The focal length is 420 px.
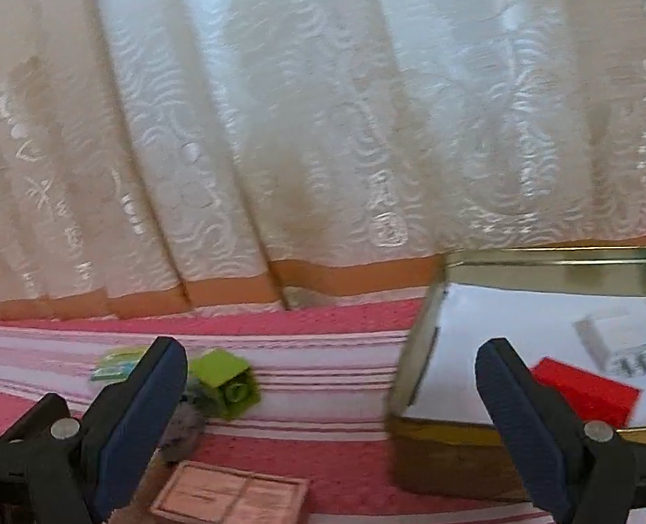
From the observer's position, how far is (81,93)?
30.9 centimetres

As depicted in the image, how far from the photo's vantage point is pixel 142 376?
0.09m

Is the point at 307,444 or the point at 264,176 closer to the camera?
the point at 307,444

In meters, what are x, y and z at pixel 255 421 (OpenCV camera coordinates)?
(-0.044, 0.105, 0.260)

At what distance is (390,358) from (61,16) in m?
0.41

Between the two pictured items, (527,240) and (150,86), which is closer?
(150,86)

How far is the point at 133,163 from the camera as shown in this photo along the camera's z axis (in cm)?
34.4

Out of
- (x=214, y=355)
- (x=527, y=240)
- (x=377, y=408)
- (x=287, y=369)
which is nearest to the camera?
(x=377, y=408)

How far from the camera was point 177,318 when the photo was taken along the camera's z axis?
1.348 feet

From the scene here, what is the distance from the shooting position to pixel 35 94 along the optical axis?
1.122 feet

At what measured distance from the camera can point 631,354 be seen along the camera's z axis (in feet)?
0.68

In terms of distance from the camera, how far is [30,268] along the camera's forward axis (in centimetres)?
41.2

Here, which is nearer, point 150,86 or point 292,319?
point 150,86

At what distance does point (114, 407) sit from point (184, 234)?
300 mm

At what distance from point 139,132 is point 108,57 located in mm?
78

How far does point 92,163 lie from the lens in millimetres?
336

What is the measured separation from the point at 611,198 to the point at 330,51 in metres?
0.29

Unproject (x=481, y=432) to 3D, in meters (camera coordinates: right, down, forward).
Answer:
(0.065, 0.073, 0.157)

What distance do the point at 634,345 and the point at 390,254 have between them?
21.6 centimetres

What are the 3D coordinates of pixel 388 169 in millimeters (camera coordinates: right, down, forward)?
(52, -73, 326)

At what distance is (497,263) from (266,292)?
8.21 inches

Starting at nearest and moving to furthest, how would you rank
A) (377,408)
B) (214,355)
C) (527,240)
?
(377,408) → (214,355) → (527,240)

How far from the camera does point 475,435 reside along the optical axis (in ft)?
0.52
